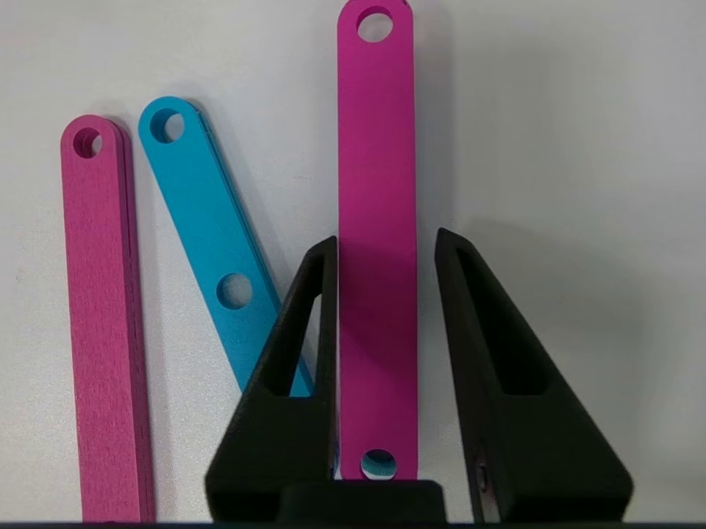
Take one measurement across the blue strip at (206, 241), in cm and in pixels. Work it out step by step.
True size ~ 1.9 cm
Edge pixels: (184, 250), (248, 225)
Size in pixels = sqrt((248 - 184)**2 + (250 - 225)**2) = 69 px
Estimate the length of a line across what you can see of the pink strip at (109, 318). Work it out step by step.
True size ~ 2.0 cm
Edge pixels: (70, 321), (143, 316)
Size in pixels = sqrt((143 - 70)**2 + (321 - 316)**2) = 73 px
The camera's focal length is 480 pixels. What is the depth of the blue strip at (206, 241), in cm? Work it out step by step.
Distance from the camera = focal length * true size / size in pixels = 480 * 1.9 / 69 = 13.2 cm
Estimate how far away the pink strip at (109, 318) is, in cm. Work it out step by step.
Distance from the camera = focal length * true size / size in pixels = 480 * 2.0 / 73 = 13.2 cm
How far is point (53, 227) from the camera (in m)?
0.14
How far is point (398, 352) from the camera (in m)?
0.12
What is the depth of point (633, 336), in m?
0.12
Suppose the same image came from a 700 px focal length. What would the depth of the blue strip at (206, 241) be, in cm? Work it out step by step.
Distance from the camera = focal length * true size / size in pixels = 700 * 1.9 / 69 = 19.3 cm
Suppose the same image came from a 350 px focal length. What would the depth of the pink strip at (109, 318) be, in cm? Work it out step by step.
Distance from the camera = focal length * true size / size in pixels = 350 * 2.0 / 73 = 9.6 cm
